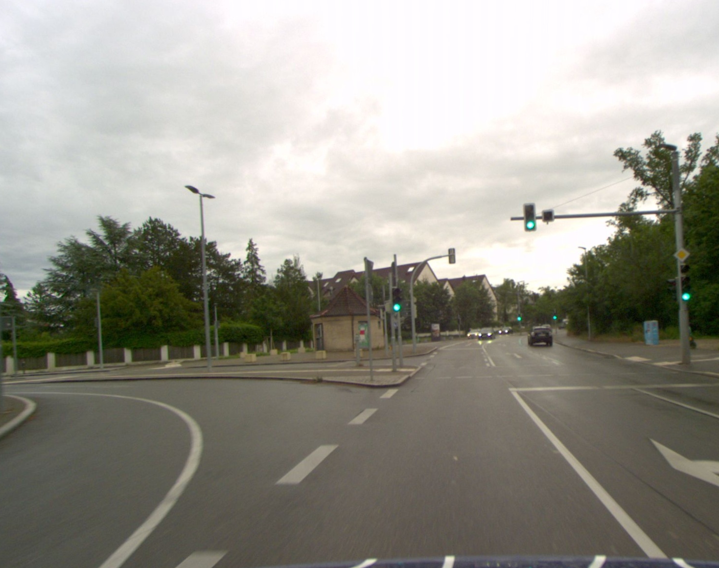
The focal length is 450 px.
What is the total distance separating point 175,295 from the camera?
149 feet

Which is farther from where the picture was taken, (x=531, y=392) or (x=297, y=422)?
(x=531, y=392)

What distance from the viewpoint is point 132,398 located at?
1388cm

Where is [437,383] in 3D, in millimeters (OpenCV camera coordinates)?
(2571, 3184, 13865)

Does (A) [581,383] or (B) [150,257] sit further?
(B) [150,257]

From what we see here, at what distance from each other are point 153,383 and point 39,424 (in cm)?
881

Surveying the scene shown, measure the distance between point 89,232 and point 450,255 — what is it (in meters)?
41.9

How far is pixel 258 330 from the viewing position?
5046 cm

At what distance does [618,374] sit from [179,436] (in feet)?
41.4

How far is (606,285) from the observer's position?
31.3m

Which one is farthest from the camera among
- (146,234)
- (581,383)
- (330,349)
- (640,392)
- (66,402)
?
(146,234)

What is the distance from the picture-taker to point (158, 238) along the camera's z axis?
6466cm

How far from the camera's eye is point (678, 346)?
2081 cm

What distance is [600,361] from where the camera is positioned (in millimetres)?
18012

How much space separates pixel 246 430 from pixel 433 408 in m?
3.68

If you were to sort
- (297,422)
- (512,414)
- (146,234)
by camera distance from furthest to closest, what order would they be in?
(146,234) → (297,422) → (512,414)

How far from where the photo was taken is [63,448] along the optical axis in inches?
310

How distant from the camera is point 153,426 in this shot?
362 inches

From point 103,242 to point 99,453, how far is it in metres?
53.1

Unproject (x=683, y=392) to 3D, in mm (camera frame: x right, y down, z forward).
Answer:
(7719, 2538, 9130)

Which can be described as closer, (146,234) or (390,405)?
(390,405)

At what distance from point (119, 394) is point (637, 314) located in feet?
113

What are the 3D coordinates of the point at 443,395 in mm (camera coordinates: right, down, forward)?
(2194, 2843, 10963)
